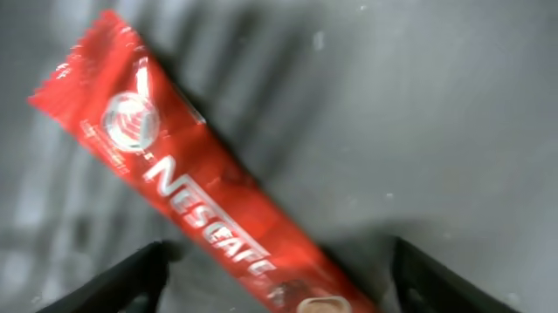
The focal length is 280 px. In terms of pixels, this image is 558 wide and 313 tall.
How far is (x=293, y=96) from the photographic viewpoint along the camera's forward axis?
80 millimetres

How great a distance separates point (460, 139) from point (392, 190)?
0.079 ft

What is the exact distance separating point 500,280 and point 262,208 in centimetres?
8.8

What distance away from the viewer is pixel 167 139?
7.3cm

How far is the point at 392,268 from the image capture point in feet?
0.312

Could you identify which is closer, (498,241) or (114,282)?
(114,282)

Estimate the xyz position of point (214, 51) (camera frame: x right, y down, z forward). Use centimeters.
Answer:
(-1.7, -2.9, 7.6)

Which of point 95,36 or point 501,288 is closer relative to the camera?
point 95,36

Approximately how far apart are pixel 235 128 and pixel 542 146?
0.294 ft

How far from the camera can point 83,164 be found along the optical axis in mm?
88

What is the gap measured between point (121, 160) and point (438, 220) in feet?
0.316

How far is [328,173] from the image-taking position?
0.284 feet

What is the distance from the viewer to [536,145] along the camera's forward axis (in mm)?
81

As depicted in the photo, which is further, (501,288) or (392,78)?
(501,288)

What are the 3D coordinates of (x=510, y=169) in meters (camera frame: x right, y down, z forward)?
(0.070, 0.004, 0.084)

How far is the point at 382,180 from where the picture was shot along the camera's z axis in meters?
0.087

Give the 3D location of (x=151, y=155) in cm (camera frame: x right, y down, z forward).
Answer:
(-3.3, 0.0, 7.4)

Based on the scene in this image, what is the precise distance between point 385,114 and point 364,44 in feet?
0.066

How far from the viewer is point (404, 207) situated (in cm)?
8.9

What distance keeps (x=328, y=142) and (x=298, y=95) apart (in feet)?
0.054

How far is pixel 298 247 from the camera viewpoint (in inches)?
3.54
